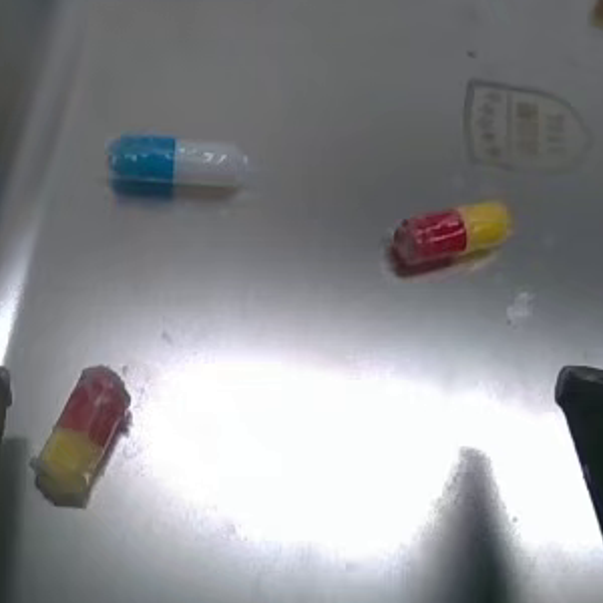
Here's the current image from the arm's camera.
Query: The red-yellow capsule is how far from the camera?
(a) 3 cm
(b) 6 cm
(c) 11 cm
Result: (c)
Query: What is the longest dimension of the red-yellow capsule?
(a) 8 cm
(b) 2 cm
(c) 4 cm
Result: (b)
